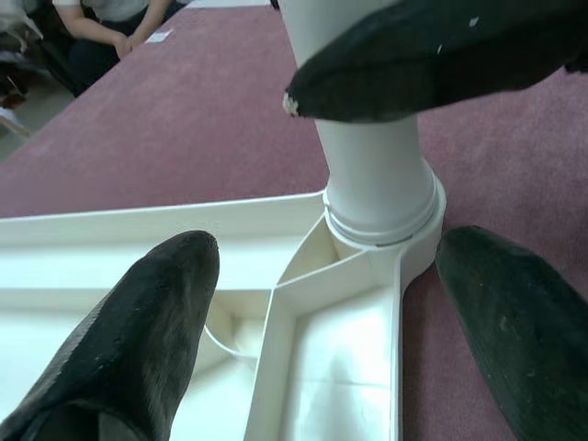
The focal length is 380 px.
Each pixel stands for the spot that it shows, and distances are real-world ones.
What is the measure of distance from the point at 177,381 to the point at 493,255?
68 mm

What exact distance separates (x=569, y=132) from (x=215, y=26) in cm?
54.3

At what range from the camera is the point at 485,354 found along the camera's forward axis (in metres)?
0.08

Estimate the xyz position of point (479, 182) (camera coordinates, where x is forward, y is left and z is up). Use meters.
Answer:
(0.227, -0.110, 0.023)

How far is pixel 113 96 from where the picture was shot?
1.892ft

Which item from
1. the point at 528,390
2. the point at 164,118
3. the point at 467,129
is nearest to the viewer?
the point at 528,390

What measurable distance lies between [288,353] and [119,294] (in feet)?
0.41

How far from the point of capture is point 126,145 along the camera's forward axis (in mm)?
449

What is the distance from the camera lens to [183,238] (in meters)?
0.10

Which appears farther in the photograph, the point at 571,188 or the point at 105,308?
the point at 571,188

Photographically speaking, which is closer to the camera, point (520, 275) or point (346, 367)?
point (520, 275)

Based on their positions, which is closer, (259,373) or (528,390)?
(528,390)

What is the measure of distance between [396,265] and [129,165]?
1.138ft

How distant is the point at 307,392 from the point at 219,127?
29.6 cm

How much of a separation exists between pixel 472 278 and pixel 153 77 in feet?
1.94

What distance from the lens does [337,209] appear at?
0.548 feet

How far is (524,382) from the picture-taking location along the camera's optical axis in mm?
64

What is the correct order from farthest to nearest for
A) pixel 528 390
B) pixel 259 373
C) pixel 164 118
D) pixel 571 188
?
pixel 164 118 > pixel 571 188 > pixel 259 373 > pixel 528 390

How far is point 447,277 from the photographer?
0.10 m

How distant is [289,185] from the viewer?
0.29m

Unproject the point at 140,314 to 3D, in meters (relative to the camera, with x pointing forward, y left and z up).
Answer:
(0.061, 0.026, -0.016)

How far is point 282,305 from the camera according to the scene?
0.588 ft

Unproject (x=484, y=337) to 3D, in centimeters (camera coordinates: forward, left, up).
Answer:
(7.7, -3.9, -2.4)
